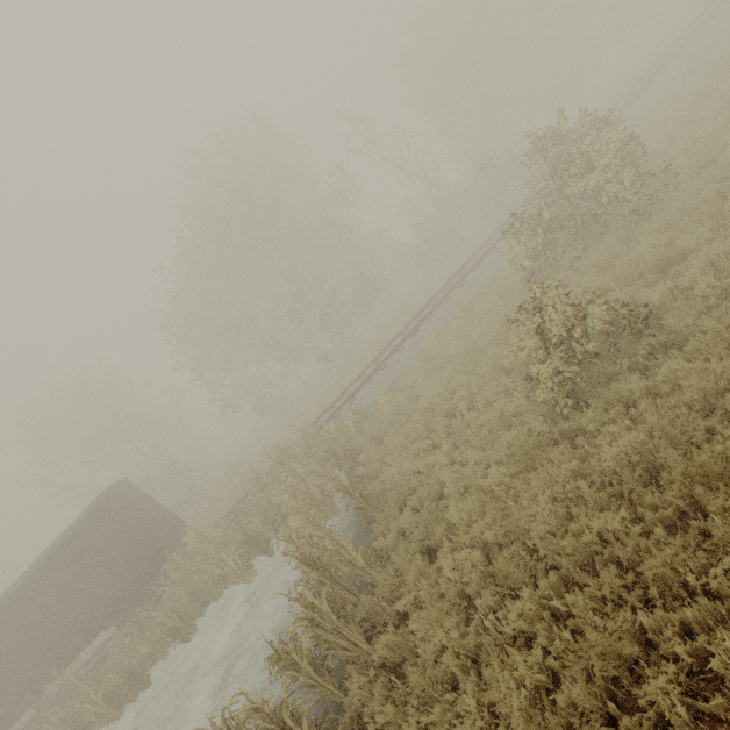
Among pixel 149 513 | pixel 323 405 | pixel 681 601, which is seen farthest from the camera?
pixel 323 405

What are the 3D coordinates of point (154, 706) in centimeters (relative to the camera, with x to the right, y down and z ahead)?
(-671, 1084, 1173)

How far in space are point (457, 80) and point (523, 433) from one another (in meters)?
29.1

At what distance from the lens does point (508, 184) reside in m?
21.5

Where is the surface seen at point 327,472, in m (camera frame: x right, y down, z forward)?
(-1.32, 3.73, 12.88)

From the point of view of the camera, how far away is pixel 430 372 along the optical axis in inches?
508

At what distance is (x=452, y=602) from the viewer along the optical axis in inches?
235

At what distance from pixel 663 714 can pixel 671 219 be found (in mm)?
10043

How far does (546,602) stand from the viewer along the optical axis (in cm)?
475

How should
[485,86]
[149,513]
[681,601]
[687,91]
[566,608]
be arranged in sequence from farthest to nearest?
[485,86] > [149,513] > [687,91] > [566,608] > [681,601]

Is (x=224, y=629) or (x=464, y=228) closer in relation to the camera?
(x=224, y=629)

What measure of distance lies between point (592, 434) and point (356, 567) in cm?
516

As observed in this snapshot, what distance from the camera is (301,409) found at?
2599cm

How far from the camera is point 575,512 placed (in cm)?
534

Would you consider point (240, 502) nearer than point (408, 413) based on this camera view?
No

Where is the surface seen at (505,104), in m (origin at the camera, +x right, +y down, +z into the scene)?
(10.05, -18.77, 26.91)

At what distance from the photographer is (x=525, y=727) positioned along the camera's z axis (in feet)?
12.9

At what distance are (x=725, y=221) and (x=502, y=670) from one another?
9.08 meters

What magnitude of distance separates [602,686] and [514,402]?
4770 millimetres

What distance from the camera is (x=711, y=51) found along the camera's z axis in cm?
1546

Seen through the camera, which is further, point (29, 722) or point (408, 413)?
point (29, 722)

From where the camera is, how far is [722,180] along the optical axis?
8189 millimetres
